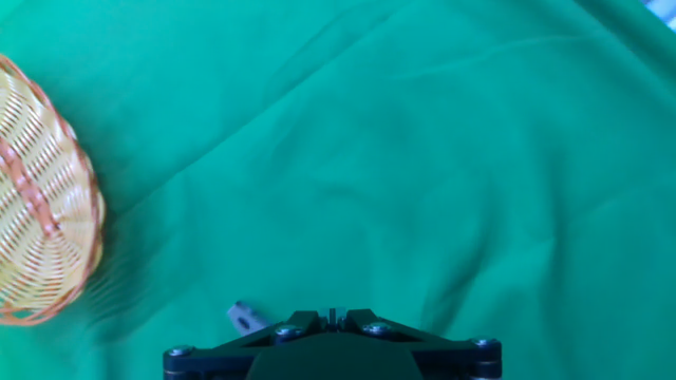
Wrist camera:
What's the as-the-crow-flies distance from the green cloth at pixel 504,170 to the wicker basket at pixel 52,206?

~32.9 centimeters

